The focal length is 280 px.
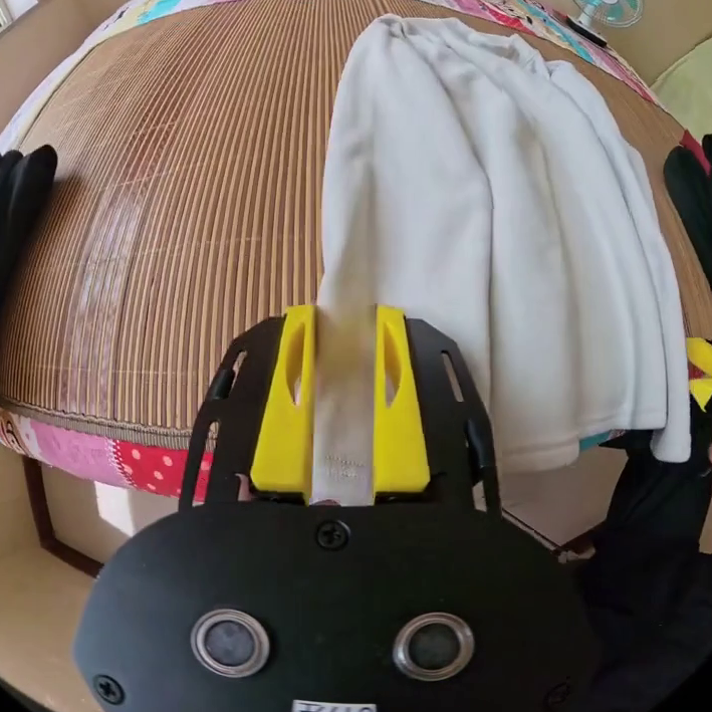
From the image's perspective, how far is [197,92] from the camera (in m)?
0.216

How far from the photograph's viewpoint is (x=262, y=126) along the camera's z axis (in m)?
0.212

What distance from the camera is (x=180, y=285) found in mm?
189

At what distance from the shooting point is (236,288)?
193mm

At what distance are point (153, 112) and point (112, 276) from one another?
23.6 centimetres

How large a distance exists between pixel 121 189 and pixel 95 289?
114 millimetres

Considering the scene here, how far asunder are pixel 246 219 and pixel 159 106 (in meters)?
0.257

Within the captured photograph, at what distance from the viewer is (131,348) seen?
181mm

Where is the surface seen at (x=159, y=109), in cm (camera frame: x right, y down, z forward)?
(-24.9, -29.8, 21.0)

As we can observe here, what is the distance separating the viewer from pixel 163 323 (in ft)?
0.609

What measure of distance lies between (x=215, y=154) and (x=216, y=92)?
0.126 m

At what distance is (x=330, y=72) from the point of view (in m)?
0.230

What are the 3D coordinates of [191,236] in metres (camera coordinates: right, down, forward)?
(-0.137, -0.095, 0.195)

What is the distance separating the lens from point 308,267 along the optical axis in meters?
0.198

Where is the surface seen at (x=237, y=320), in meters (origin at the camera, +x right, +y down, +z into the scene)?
(-0.084, -0.023, 0.188)

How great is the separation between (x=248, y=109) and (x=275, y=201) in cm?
14.8

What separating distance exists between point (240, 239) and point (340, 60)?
0.298 meters

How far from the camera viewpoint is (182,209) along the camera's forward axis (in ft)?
0.649
